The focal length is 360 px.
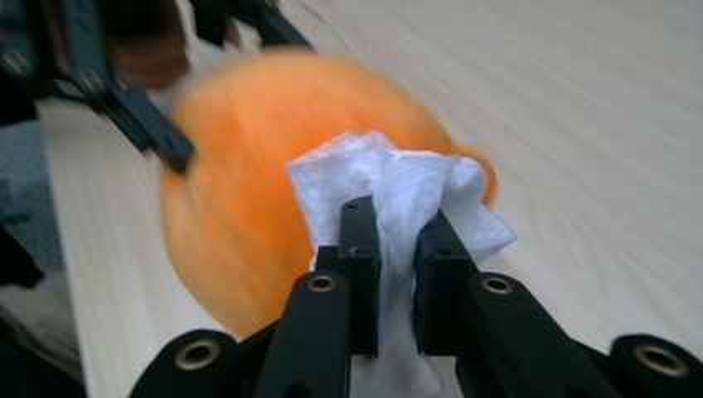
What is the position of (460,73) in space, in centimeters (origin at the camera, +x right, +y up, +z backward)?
(8.9, 10.2, -29.3)

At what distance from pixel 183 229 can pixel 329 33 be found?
0.275 m

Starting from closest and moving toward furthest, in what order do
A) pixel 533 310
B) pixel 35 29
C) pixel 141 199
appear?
pixel 533 310 < pixel 35 29 < pixel 141 199

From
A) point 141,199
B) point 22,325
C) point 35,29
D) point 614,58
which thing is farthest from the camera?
point 614,58

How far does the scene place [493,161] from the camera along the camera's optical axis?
0.236 metres

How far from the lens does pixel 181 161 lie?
129 mm

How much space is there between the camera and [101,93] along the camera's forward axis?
5.28 inches

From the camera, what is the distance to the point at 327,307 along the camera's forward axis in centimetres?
6.1

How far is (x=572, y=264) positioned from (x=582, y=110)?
130 millimetres

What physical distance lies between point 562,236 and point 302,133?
0.165 meters

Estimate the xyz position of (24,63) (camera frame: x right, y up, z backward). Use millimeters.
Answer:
(-117, 48, -128)

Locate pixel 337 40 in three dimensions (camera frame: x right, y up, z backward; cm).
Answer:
(-1.3, 14.7, -33.5)

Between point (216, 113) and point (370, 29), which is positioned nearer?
point (216, 113)

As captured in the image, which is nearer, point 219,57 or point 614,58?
point 614,58

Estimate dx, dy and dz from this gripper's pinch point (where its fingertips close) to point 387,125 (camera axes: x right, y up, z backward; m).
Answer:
(0.003, 0.030, -0.003)

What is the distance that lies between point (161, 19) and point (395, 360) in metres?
0.200

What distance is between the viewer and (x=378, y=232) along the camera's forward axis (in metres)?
0.083

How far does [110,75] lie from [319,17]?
0.893 feet

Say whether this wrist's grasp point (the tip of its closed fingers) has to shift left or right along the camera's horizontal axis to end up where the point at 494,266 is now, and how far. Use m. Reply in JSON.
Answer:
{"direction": "right", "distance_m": 0.068}

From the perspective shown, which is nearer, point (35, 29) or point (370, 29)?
point (35, 29)

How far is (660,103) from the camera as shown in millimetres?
257

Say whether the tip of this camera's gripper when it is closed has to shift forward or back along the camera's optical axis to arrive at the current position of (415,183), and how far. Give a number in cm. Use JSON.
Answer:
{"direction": "back", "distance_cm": 2.6}

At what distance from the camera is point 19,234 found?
107.7cm

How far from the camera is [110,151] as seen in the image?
0.877 ft

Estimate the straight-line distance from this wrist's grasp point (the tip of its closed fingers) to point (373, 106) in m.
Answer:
0.036

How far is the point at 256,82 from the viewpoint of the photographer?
0.457ft

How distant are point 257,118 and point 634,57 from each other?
0.319 metres
